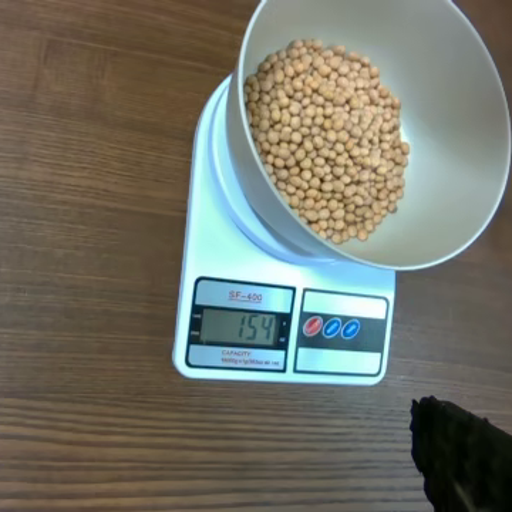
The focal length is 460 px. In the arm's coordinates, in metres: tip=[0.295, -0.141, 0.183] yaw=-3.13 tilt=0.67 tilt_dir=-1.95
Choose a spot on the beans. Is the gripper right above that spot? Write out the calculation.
Beans: pixel (332, 135)
Going straight down, the gripper lands at: (115, 358)
Error right in the image ≈ 0.117 m
Error up in the image ≈ 0.134 m
Image right, in the arm's axes = (cos(yaw), sin(yaw)) = (cos(-3.13), sin(-3.13)) = (-1.000, -0.012)
Image up, in the arm's axes = (-sin(yaw), cos(yaw)) = (0.012, -1.000)
Move = error right × image right + error up × image up = 0.117 × (-1.000, -0.012) + 0.134 × (0.012, -1.000) = (-0.115, -0.135) m
Target = tip + move = (0.295, -0.141) + (-0.115, -0.135) = (0.180, -0.276) m
Distance to move = √((-0.115)² + (-0.135)²) = 0.177 m
Lined up (within 0.02 m)? 0.177 ≥ 0.02, so no
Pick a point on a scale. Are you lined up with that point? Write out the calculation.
Scale: pixel (283, 327)
Going straight down, the gripper lands at: (115, 358)
Error right in the image ≈ 0.104 m
Error up in the image ≈ 0.020 m
Image right, in the arm's axes = (cos(yaw), sin(yaw)) = (cos(-3.13), sin(-3.13)) = (-1.000, -0.012)
Image up, in the arm's axes = (-sin(yaw), cos(yaw)) = (0.012, -1.000)
Move = error right × image right + error up × image up = 0.104 × (-1.000, -0.012) + 0.020 × (0.012, -1.000) = (-0.104, -0.021) m
Target = tip + move = (0.295, -0.141) + (-0.104, -0.021) = (0.191, -0.162) m
Distance to move = √((-0.104)² + (-0.021)²) = 0.106 m
Lined up (within 0.02 m)? 0.106 ≥ 0.02, so no
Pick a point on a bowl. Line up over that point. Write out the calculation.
Bowl: pixel (452, 157)
Going straight down, the gripper lands at: (115, 358)
Error right in the image ≈ 0.195 m
Error up in the image ≈ 0.127 m
Image right, in the arm's axes = (cos(yaw), sin(yaw)) = (cos(-3.13), sin(-3.13)) = (-1.000, -0.012)
Image up, in the arm's axes = (-sin(yaw), cos(yaw)) = (0.012, -1.000)
Move = error right × image right + error up × image up = 0.195 × (-1.000, -0.012) + 0.127 × (0.012, -1.000) = (-0.193, -0.129) m
Target = tip + move = (0.295, -0.141) + (-0.193, -0.129) = (0.102, -0.270) m
Distance to move = √((-0.193)² + (-0.129)²) = 0.232 m
Lined up before moving (within 0.02 m)? 0.232 ≥ 0.02, so no
